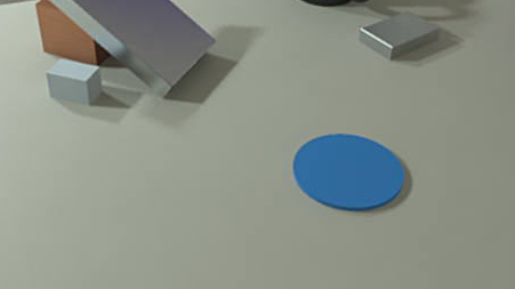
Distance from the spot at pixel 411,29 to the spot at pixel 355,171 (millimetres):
220 mm
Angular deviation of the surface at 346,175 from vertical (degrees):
90 degrees
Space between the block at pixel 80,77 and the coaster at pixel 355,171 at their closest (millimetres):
191 mm
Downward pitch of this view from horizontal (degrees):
40 degrees
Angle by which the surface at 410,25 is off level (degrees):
0 degrees
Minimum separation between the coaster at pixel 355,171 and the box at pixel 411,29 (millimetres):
132 mm
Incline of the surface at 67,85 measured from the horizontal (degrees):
90 degrees
